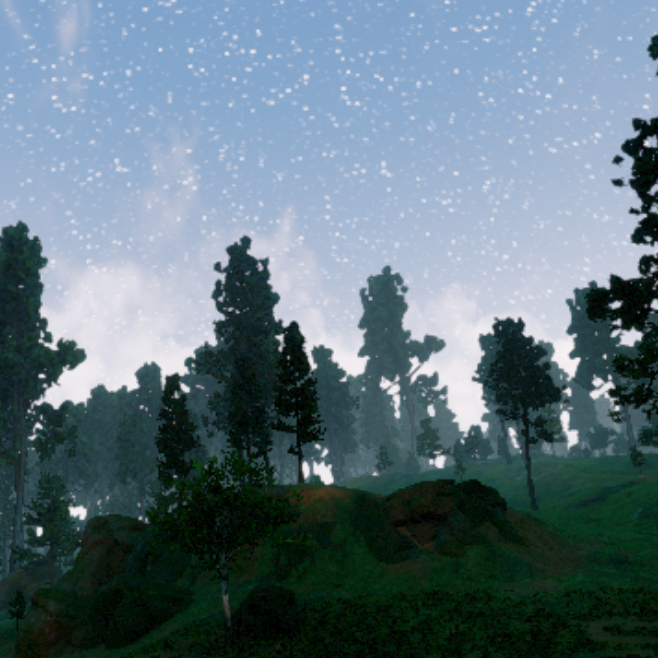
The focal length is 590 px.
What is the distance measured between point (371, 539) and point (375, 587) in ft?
17.3

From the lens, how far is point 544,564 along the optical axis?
4008cm

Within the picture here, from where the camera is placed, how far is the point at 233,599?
38.4 m

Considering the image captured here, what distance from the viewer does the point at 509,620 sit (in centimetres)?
2844

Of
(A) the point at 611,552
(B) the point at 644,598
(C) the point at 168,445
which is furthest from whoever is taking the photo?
(C) the point at 168,445

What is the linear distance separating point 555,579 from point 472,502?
10.3m

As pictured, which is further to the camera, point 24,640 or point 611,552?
point 611,552

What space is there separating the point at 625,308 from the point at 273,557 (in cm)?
3003

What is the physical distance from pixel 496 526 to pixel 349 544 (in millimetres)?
11312

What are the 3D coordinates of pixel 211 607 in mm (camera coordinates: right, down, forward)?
(-8109, 19217, 37461)

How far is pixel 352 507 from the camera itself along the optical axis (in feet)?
156

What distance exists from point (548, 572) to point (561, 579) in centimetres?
139

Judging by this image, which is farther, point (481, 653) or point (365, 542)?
point (365, 542)

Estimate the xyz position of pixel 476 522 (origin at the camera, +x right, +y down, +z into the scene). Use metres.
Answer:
(11.29, 15.29, 44.88)

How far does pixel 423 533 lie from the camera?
145 feet

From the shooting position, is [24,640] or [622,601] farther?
[24,640]

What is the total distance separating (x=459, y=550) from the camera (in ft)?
134

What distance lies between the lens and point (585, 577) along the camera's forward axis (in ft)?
119

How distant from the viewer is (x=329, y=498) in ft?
159

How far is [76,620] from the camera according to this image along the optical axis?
1543 inches

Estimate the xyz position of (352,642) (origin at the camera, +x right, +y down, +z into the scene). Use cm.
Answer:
(119, 1579, 2762)

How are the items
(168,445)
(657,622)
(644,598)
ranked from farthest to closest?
1. (168,445)
2. (644,598)
3. (657,622)

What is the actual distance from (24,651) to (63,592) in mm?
5709
